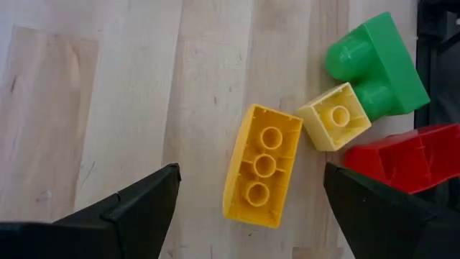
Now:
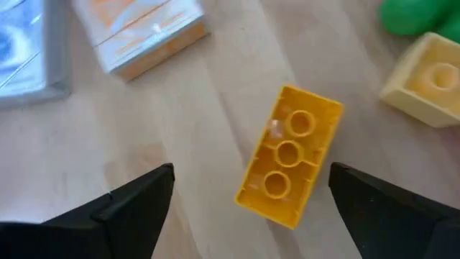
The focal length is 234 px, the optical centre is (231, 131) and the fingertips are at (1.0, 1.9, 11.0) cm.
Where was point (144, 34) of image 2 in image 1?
out of view
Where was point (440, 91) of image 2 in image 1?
[334, 125]
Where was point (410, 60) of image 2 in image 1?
[327, 95]
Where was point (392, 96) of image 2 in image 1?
[305, 114]
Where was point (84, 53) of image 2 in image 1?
out of view
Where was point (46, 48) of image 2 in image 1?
out of view
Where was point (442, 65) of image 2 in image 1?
[343, 108]
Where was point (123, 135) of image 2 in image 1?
[60, 12]
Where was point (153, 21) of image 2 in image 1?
out of view
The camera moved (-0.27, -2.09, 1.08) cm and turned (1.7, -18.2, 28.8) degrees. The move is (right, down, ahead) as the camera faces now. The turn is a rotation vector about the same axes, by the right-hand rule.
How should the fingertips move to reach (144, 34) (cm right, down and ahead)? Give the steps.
Same point in image 1: out of view, so can't triangulate
Depth ≈ 12.7 cm
Right of the camera = (x − centre x) × depth ÷ focal length = (144 − 231) × 12.7 ÷ 234 = -4.7 cm
Down from the camera = (y − centre y) × depth ÷ focal length = (34 − 131) × 12.7 ÷ 234 = -5.3 cm
Offset = (right, down, depth) − fingertips = (-4.7, -5.3, 12.7) − (1.0, 1.9, 11.0) = (-5.7, -7.2, 1.7) cm
Is that point where the fingertips would close? no
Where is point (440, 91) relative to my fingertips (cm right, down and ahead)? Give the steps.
Same point in image 1: (334, 125)
Lens distortion: small
Without the rotation = (334, 125) rotated by (-1.7, 18.2, -28.8) degrees = (418, 51)
Shift in y = 51 − 91 = -40 px
Pixels from centre = 51 − 131 = -80 px
Depth = (focal length × move down − pixels from centre × move ahead) ÷ shift = (234 × (-2.09) − (-80) × 1.08) ÷ (-40) = (-489.06 − (-86.4)) ÷ (-40) = -402.66 ÷ (-40) = 10.1 cm
Right of the camera = (x − centre x) × depth ÷ focal length = (440 − 231) × 10.1 ÷ 234 = 9.0 cm
Down from the camera = (y − centre y) × depth ÷ focal length = (91 − 131) × 10.1 ÷ 234 = -1.7 cm
Offset = (right, down, depth) − fingertips = (9.0, -1.7, 10.1) − (1.0, 1.9, 11.0) = (8.0, -3.6, -0.9) cm
Is that point where the fingertips would close? no
